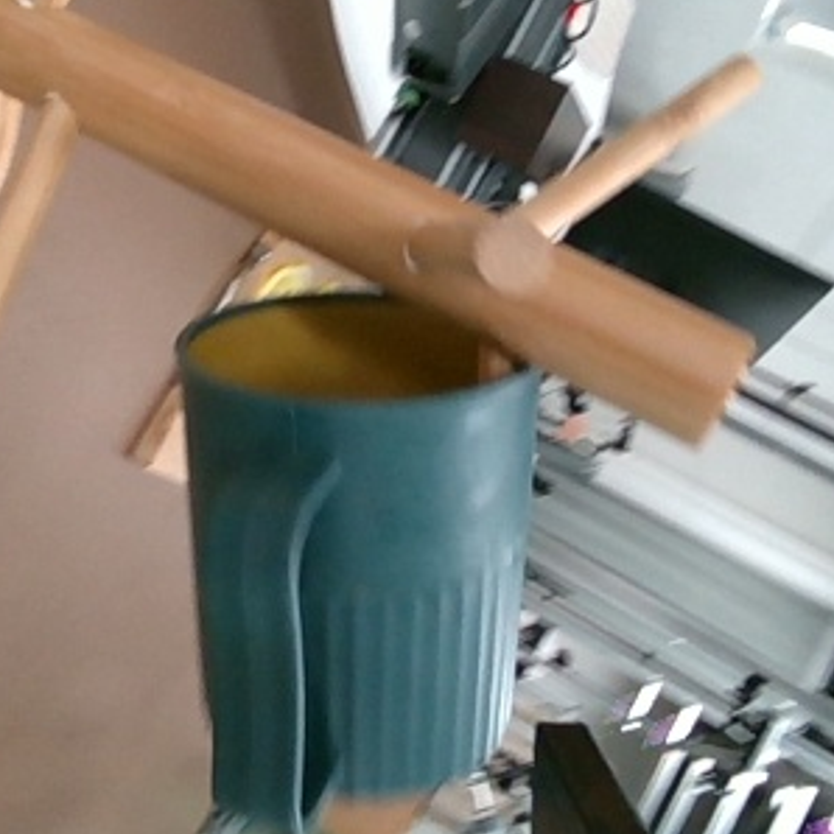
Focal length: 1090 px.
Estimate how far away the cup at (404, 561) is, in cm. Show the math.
Physical size ≈ 6.5 cm
Edge pixels: (197, 577), (523, 552)
Size in pixels = √((523 - 197)² + (577 - 552)²) = 327 px
Distance = focal length × physical size / size in pixels = 1090 × 6.5 / 327 = 21.7 cm
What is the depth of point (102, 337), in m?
0.63
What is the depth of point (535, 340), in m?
0.21
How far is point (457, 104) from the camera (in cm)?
89.0
